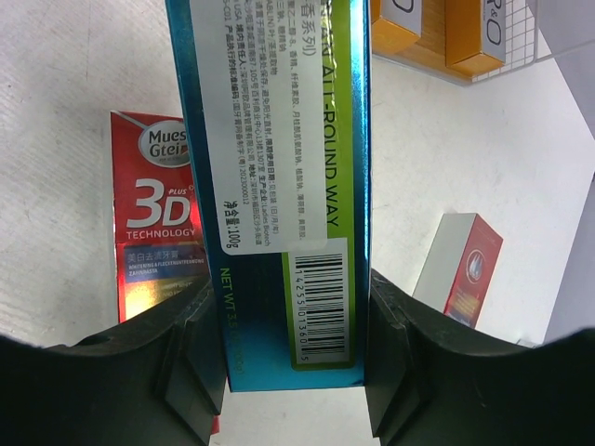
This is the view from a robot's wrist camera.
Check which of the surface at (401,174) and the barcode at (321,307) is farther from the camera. The surface at (401,174).
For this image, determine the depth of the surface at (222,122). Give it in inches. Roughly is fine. 4 in.
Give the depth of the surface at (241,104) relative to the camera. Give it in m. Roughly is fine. 0.09 m.
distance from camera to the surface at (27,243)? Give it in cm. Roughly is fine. 21 cm.
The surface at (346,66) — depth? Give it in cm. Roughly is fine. 9 cm.
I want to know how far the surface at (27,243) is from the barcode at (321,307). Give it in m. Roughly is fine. 0.19 m.
